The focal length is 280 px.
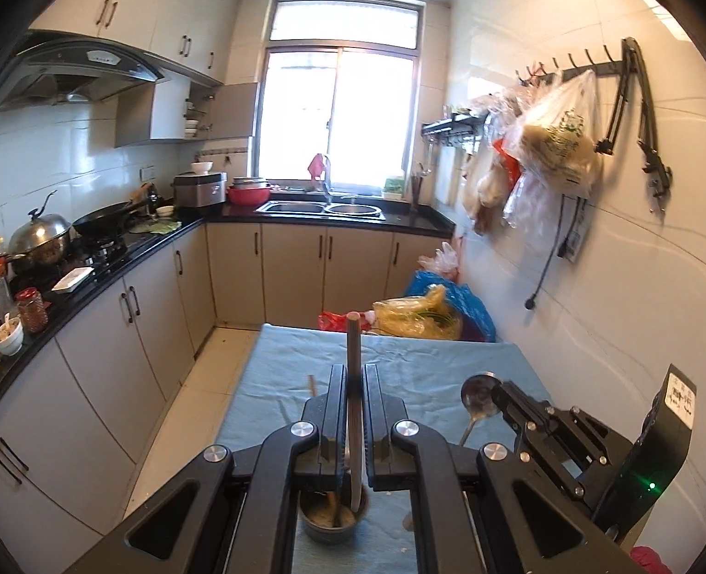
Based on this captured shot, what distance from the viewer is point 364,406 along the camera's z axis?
0.300 ft

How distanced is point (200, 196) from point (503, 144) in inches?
57.37

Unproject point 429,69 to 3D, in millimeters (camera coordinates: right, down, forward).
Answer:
(554, -1596, 1561)

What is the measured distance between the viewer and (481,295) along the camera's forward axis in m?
1.168

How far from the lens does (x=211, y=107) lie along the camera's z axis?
1.607 m

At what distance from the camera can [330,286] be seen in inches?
66.71

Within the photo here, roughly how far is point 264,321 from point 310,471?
72.61 inches

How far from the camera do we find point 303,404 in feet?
1.600

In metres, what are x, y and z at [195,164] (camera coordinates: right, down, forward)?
(-0.911, -0.720, 1.342)

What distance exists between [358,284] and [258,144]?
132.7 centimetres

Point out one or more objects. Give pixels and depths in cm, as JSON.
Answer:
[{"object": "sink", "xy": [319, 207], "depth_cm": 175.5}, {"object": "long brown wooden utensil handle", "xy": [353, 360], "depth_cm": 11.6}, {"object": "spoon", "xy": [478, 395], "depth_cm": 20.3}, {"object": "black counter", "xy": [130, 256], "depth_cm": 86.6}, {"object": "blue cloth", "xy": [417, 360], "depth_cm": 63.9}, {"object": "small dark cup", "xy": [331, 519], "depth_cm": 25.5}]

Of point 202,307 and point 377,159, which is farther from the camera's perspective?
point 377,159

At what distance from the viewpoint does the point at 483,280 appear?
116.3cm

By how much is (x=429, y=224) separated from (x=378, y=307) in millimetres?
839

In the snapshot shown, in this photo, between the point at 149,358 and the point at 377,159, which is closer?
the point at 149,358

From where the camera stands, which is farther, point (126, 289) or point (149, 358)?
point (149, 358)

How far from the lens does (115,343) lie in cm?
75.7

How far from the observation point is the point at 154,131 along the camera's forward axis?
42.10 inches
